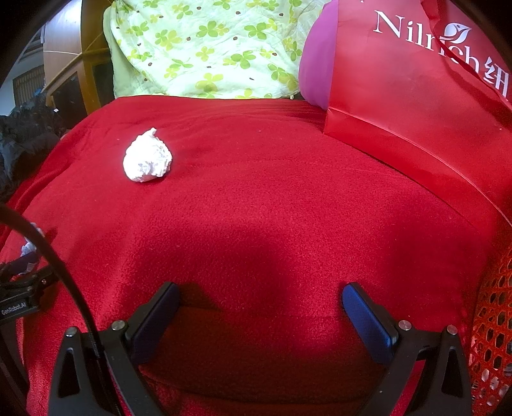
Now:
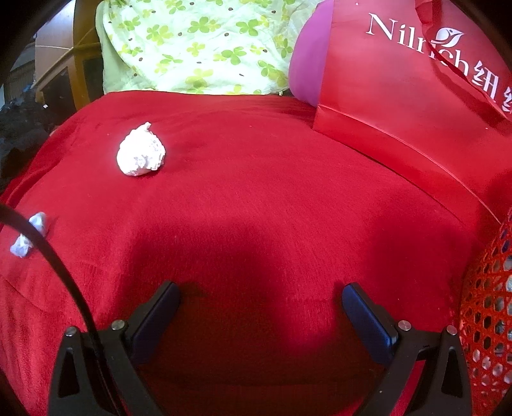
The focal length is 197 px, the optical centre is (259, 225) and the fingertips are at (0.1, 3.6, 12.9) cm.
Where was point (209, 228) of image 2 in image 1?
[212, 232]
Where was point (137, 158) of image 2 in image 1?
[142, 165]
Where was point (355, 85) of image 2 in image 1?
[363, 85]
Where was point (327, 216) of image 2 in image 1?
[334, 222]
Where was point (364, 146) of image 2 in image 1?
[373, 149]
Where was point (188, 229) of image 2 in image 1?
[191, 234]
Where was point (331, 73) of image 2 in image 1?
[338, 73]
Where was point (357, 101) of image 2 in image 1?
[366, 102]
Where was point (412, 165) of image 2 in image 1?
[422, 168]
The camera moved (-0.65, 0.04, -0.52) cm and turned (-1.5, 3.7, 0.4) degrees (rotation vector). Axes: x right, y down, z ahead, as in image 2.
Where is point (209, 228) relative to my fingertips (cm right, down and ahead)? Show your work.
Match in image 1: (212, 232)
Lens distortion: small
With the camera's turn undone = (212, 232) rotated by (1.5, -3.7, -0.4) degrees = (198, 227)
Parallax in x = 198 − 209 = -11 px
Pixels from centre = 198 − 259 = -61 px
Depth = (focal length × move right − pixels from centre × move ahead) / parallax = (197 × (-0.65) − (-61) × (-0.52)) / (-11) = (-128.05 − 31.72) / (-11) = -159.77 / (-11) = 14.5 cm
Right of the camera = (x − centre x) × depth / focal length = (209 − 259) × 14.5 / 197 = -3.7 cm
Down from the camera = (y − centre y) × depth / focal length = (228 − 225) × 14.5 / 197 = 0.2 cm
From the fingertips = (right, down, depth) − fingertips = (-3.7, 0.2, 14.5) − (0.1, 3.6, 12.9) = (-3.8, -3.4, 1.6) cm
Between the fingers? no
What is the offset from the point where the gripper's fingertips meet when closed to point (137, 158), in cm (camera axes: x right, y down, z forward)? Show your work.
Match in image 1: (142, 165)
Lens distortion: too large to triangulate
Depth ≈ 16.1 cm
Right of the camera ≈ -12.2 cm
Down from the camera ≈ -6.7 cm
From the fingertips = (right, down, depth) − fingertips = (-12.2, -6.7, 16.1) − (0.1, 3.6, 12.9) = (-12.3, -10.3, 3.2) cm
Between the fingers? no
